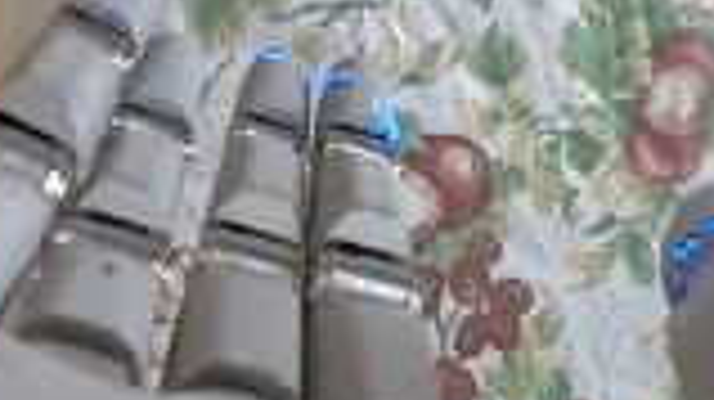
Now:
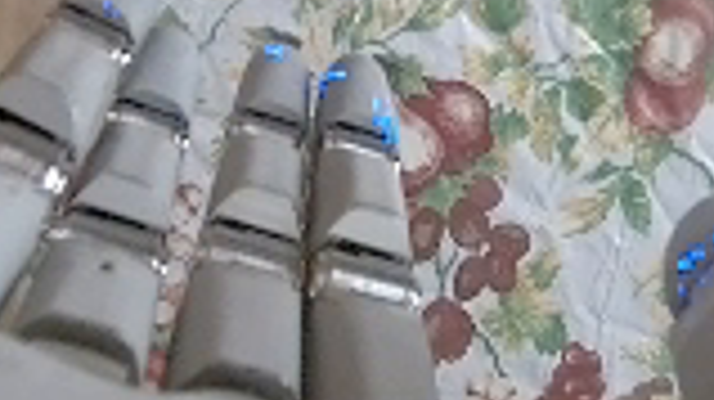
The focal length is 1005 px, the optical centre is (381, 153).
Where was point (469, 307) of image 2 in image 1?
[471, 367]
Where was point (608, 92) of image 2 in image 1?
[609, 142]
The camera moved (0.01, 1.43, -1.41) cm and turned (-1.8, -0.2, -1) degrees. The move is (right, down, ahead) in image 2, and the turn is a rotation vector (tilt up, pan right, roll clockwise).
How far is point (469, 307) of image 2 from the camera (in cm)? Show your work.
In image 1: (471, 367)
Lens distortion: small, but non-square pixels can throw off triangulation
Estimated depth ≈ 68.6 cm
